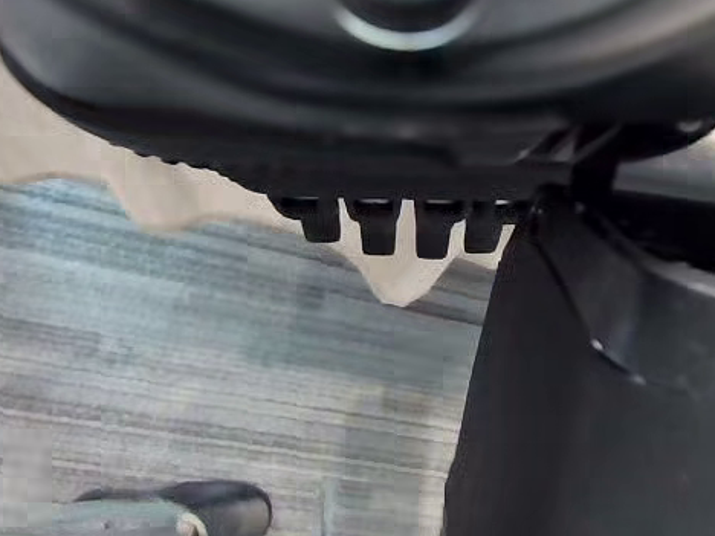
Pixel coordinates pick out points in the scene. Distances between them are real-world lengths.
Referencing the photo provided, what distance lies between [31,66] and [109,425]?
57.2 cm

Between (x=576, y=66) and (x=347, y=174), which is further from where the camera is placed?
(x=347, y=174)

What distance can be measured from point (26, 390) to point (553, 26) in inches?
25.50

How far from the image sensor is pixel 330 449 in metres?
0.551

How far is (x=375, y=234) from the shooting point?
0.123 meters

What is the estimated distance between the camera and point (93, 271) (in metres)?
0.584

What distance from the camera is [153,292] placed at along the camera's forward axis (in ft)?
1.909

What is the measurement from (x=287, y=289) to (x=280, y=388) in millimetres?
123

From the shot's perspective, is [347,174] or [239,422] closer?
[347,174]

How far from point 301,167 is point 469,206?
0.125ft

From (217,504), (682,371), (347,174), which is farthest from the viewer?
(217,504)

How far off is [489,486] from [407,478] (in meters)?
0.540

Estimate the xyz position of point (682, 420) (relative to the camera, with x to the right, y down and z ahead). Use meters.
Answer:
(0.034, 0.016, 0.044)

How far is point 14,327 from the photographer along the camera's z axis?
56.1cm

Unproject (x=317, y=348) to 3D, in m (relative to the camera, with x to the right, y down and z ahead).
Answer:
(-0.050, 0.103, 0.580)

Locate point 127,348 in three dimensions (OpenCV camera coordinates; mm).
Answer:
(-263, 95, 563)

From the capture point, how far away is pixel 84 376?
1.812 ft

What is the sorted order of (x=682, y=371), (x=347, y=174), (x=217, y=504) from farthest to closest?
1. (x=217, y=504)
2. (x=347, y=174)
3. (x=682, y=371)

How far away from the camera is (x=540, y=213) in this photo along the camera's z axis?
2.44 inches

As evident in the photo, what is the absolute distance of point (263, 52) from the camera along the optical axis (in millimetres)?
52

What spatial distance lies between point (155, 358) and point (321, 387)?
7.66 inches

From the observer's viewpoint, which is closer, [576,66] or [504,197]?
[576,66]

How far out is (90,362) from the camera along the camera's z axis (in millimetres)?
557
